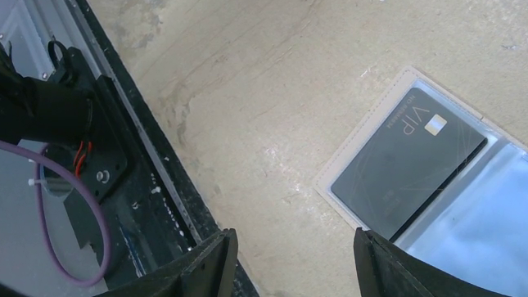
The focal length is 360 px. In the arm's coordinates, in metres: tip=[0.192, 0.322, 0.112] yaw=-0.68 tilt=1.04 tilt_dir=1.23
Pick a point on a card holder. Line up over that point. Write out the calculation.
Card holder: at (520, 220)
Spot straight below the gripper: (366, 217)
Offset right in the picture ≈ 0.084 m
Offset up in the picture ≈ -0.002 m
Picture right, in the arm's axes = (cos(yaw), sin(yaw)) = (cos(-0.68), sin(-0.68)) = (0.778, -0.629)
Picture up, in the arm's axes = (-sin(yaw), cos(yaw)) = (0.629, 0.778)
Move = offset right × picture right + offset up × picture up = 0.084 × (0.778, -0.629) + (-0.002) × (0.629, 0.778) = (0.064, -0.054) m
New position = tip + move = (0.192, 0.322) + (0.064, -0.054) = (0.256, 0.268) m
Distance to move = √(0.064² + (-0.054)²) = 0.084 m
Lined up to begin with (within 0.02 m)? 0.084 ≥ 0.02, so no
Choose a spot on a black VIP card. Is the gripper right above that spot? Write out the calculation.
Black VIP card: at (409, 162)
Spot straight below the gripper: (366, 217)
Offset right in the picture ≈ 0.028 m
Offset up in the picture ≈ 0.033 m
Picture right, in the arm's axes = (cos(yaw), sin(yaw)) = (cos(-0.68), sin(-0.68)) = (0.778, -0.629)
Picture up, in the arm's axes = (-sin(yaw), cos(yaw)) = (0.629, 0.778)
Move = offset right × picture right + offset up × picture up = 0.028 × (0.778, -0.629) + 0.033 × (0.629, 0.778) = (0.043, 0.008) m
New position = tip + move = (0.192, 0.322) + (0.043, 0.008) = (0.235, 0.330) m
Distance to move = √(0.043² + 0.008²) = 0.044 m
Lined up (within 0.02 m)? 0.044 ≥ 0.02, so no
